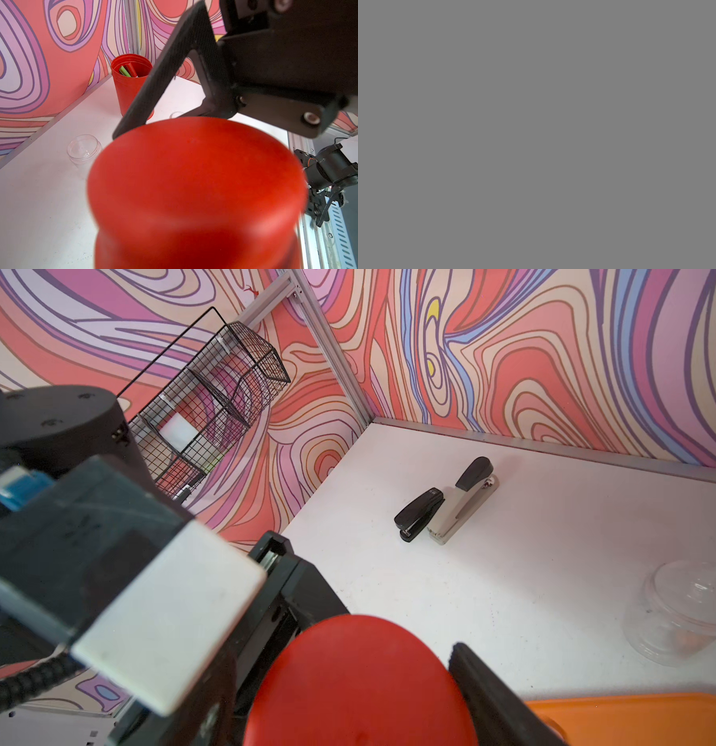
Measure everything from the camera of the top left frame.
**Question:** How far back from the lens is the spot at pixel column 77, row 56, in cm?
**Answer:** 49

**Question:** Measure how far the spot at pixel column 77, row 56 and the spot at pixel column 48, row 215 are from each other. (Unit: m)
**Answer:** 0.42

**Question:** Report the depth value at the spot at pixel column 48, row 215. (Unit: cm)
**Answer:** 32

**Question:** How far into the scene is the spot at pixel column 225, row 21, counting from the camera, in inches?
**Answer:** 3

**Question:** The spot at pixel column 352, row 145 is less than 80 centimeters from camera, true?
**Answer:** Yep.

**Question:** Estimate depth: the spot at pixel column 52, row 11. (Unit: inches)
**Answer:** 15

